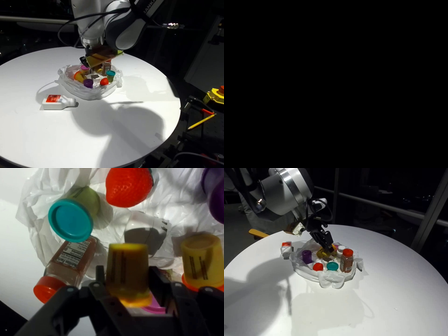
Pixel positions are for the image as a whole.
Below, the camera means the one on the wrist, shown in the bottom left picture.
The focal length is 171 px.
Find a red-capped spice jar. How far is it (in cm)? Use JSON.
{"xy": [69, 264], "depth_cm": 21.0}
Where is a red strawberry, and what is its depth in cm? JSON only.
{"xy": [128, 186], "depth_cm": 15.5}
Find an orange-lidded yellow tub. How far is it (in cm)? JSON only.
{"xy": [204, 261], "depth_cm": 17.9}
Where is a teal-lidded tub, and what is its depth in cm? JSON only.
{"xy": [71, 219], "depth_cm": 18.6}
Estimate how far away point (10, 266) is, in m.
0.408
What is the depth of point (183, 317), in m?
0.085
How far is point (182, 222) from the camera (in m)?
0.197
